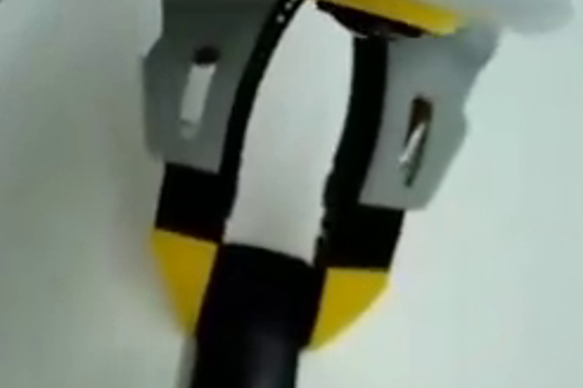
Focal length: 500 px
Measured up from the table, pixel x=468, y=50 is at four inches.
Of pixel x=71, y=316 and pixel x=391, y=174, pixel x=71, y=316 is lower.
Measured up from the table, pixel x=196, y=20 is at four inches.
